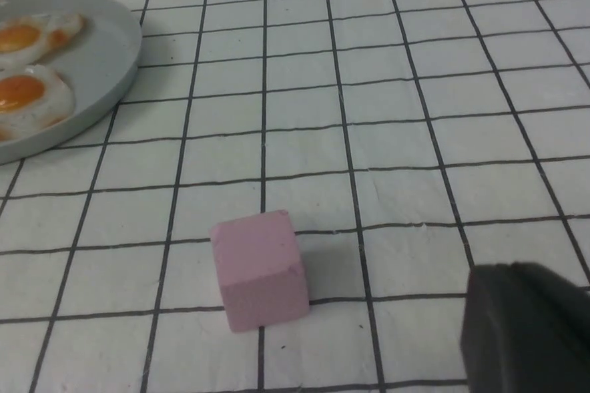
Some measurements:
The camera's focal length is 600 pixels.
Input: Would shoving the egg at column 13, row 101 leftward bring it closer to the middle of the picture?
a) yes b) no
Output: b
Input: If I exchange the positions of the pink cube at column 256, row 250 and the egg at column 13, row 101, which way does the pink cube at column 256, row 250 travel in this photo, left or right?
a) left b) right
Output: a
